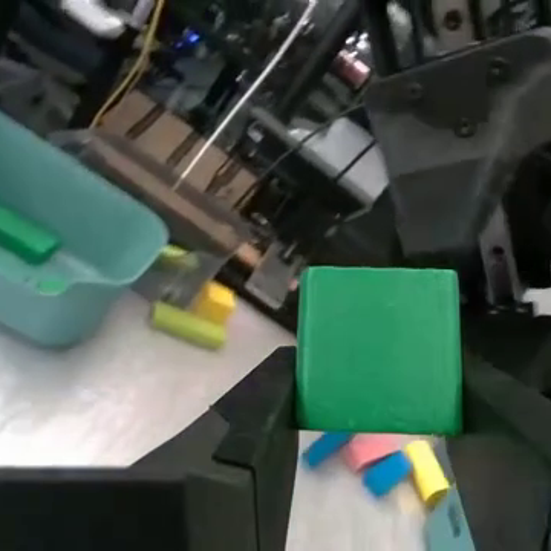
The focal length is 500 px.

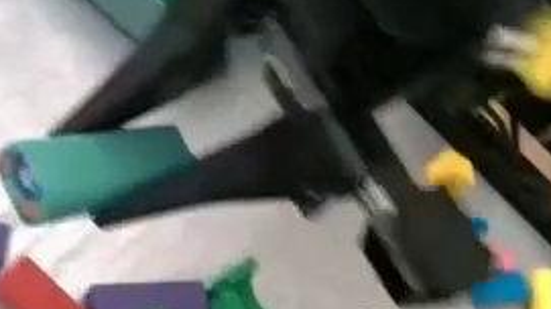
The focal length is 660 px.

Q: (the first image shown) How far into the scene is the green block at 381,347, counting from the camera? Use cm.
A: 8.1
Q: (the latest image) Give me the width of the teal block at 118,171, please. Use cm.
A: 2.3
